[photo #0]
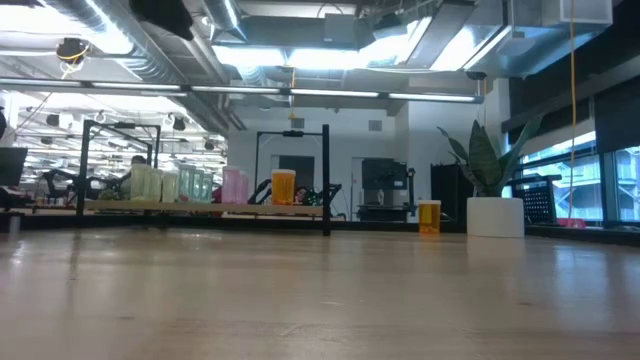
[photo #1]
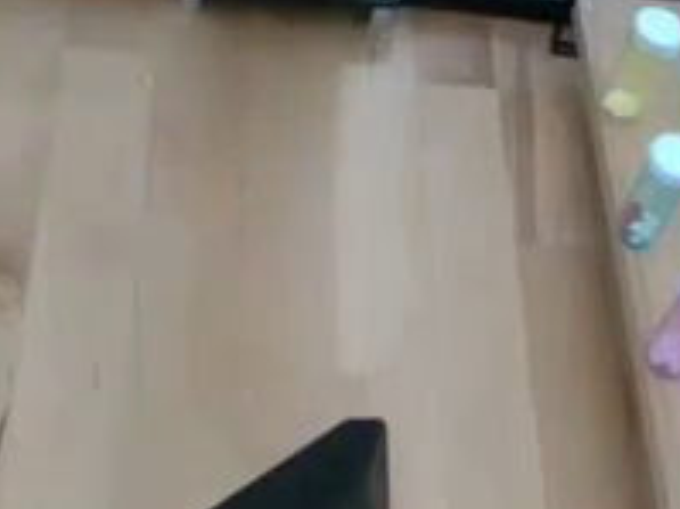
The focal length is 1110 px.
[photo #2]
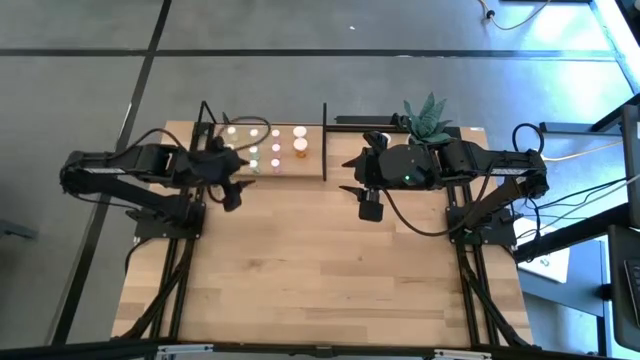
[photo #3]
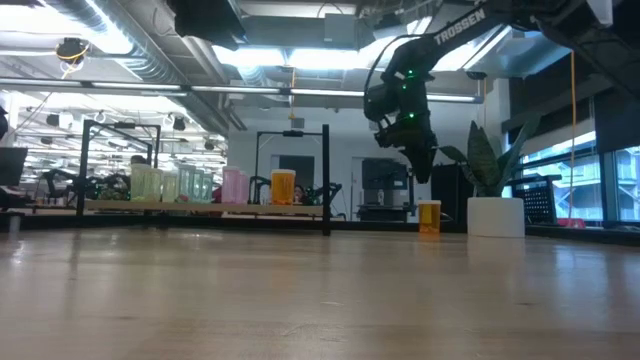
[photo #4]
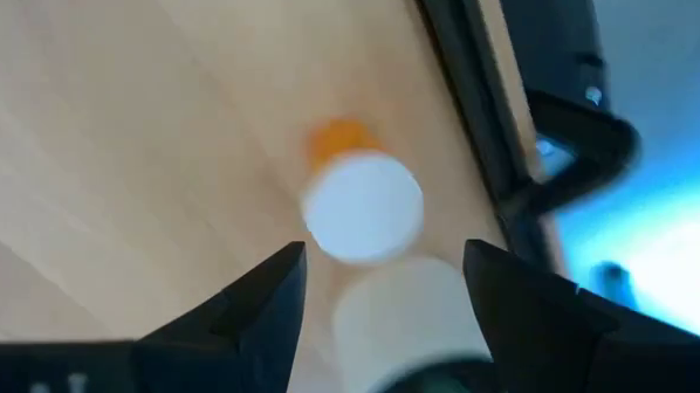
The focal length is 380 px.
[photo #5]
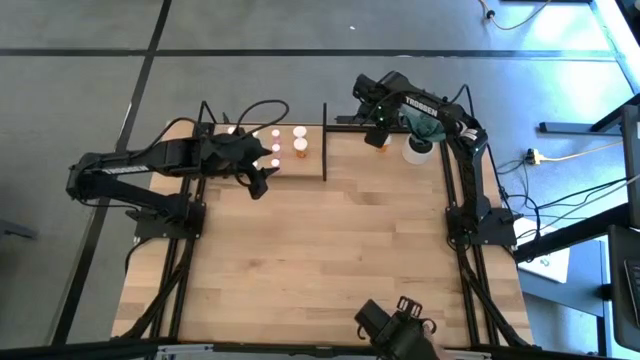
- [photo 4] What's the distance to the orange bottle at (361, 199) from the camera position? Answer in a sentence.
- It's roughly 14.2 cm from the lens.
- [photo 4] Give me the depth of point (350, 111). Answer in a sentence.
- It's roughly 19.5 cm from the lens.
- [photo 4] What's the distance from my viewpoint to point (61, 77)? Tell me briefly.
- Approximately 16.8 cm.
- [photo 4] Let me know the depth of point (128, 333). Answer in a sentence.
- The depth is 23.4 cm.
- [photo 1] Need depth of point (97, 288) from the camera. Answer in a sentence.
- I'd estimate 54.0 cm.
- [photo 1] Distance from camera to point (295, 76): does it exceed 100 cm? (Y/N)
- N
